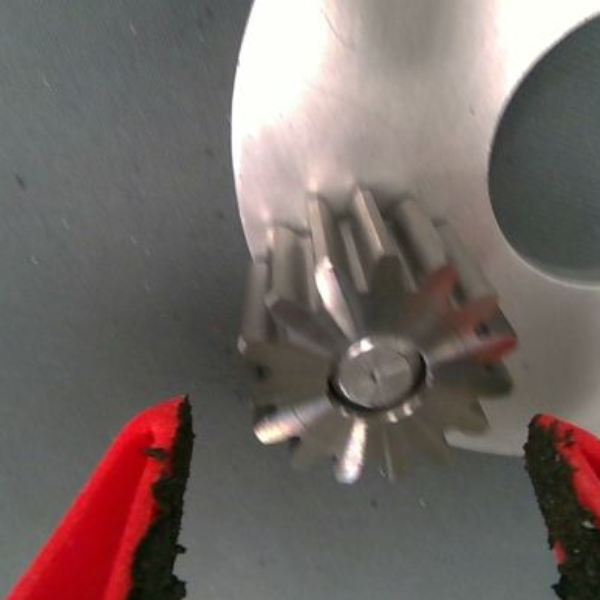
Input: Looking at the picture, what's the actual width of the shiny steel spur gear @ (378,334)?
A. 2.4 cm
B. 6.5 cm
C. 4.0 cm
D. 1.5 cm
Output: C
